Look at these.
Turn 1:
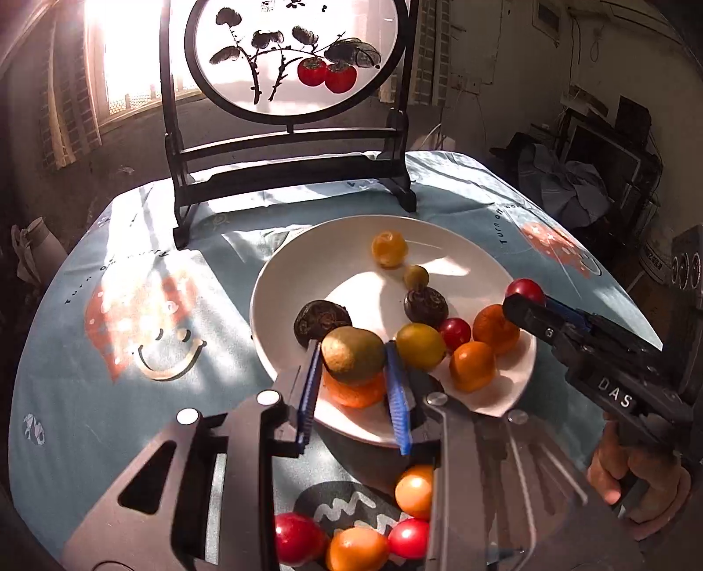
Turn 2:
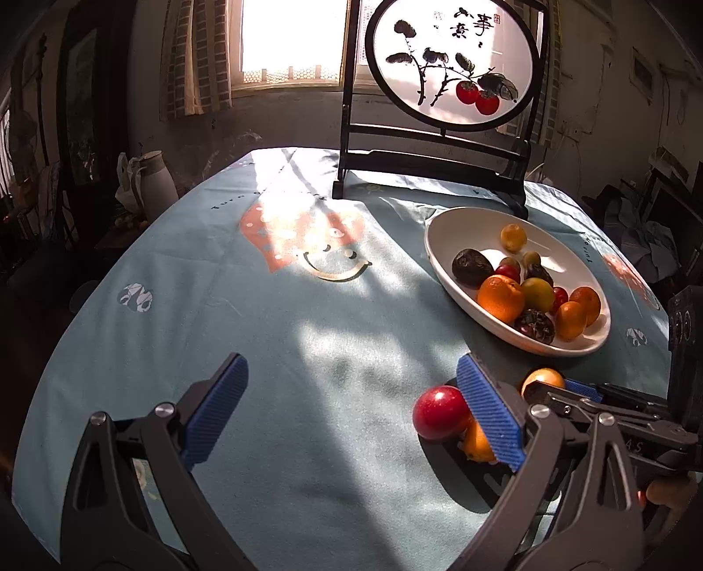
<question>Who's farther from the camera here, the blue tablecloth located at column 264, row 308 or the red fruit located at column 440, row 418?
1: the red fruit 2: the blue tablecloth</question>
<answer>2</answer>
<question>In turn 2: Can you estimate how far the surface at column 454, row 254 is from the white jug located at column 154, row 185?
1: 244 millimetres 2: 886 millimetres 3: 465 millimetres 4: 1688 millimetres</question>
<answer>2</answer>
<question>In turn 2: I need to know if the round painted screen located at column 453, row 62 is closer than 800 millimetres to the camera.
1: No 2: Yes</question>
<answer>2</answer>
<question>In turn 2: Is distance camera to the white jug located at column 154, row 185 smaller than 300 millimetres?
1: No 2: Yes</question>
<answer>1</answer>
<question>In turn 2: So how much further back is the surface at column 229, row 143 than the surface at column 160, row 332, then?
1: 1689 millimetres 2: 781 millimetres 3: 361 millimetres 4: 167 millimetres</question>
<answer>2</answer>
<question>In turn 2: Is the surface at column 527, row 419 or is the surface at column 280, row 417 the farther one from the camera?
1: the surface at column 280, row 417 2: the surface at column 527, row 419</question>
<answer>1</answer>
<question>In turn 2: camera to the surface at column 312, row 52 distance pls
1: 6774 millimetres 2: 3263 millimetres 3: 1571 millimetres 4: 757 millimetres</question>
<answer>4</answer>
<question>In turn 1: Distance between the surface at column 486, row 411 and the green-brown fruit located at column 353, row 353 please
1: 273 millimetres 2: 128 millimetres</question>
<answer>2</answer>
